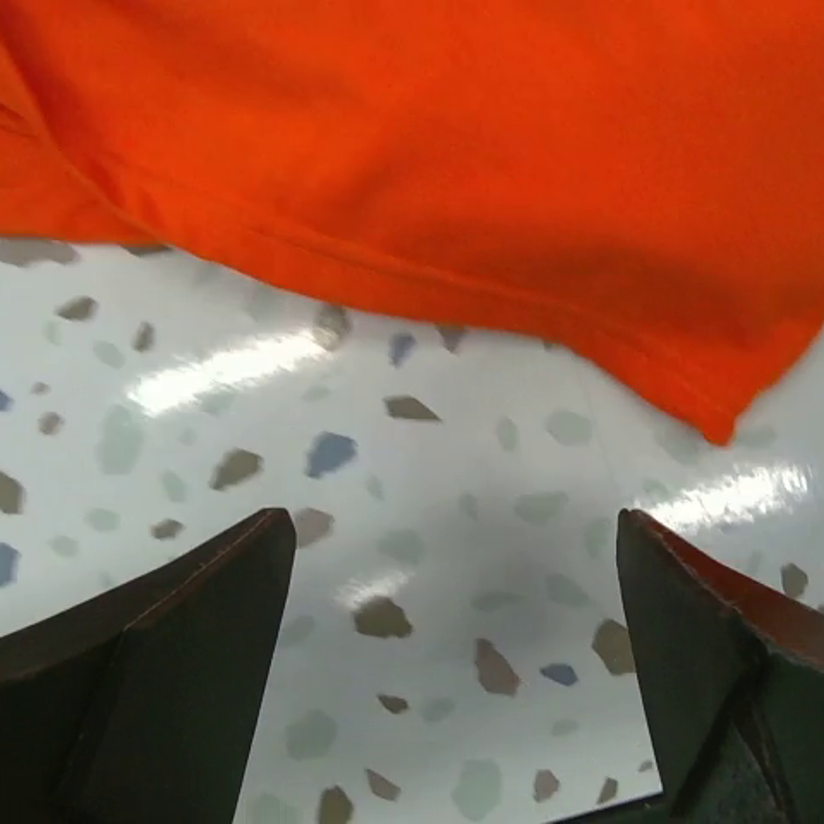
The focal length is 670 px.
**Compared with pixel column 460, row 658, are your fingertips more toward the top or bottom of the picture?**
top

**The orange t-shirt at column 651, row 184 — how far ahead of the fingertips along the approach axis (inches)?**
~3.1in

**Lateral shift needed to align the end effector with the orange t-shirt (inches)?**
2.0in right

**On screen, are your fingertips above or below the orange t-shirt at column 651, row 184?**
below

